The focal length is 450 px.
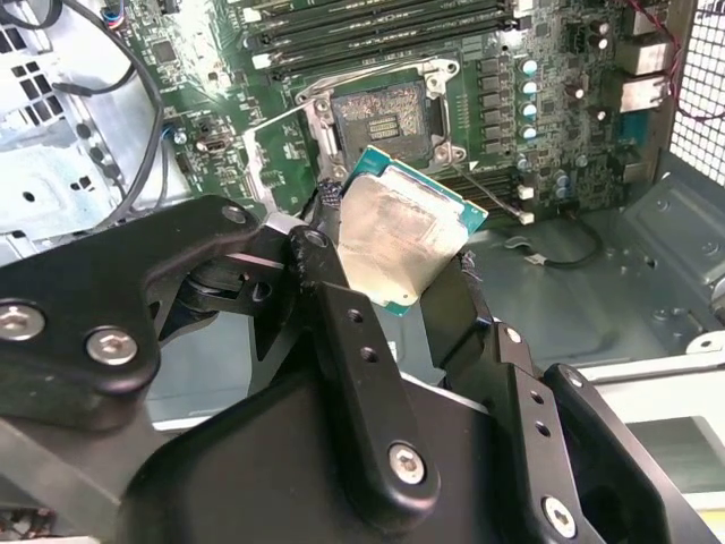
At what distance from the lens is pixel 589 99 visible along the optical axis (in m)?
0.281

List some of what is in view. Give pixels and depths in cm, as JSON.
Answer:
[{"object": "cpu", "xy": [402, 238], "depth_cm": 14.5}]

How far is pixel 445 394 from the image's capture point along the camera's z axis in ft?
0.294

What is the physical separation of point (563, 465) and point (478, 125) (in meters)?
0.252

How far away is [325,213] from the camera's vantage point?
0.131m

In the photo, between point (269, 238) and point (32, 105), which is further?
point (32, 105)

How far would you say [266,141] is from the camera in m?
0.301

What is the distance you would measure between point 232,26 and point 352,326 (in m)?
0.245

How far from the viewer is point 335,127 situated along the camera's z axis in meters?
0.290

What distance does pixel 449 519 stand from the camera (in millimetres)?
65

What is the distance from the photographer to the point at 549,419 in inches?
3.49

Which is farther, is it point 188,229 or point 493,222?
point 493,222

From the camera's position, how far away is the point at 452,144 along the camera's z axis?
29.9cm

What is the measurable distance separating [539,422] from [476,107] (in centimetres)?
24.2

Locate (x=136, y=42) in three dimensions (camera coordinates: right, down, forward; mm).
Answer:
(-134, -136, 266)

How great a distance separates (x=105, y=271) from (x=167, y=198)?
297 millimetres

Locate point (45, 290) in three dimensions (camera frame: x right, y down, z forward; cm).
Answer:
(-4.4, 0.3, 6.3)

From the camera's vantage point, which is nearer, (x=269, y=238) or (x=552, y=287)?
(x=269, y=238)
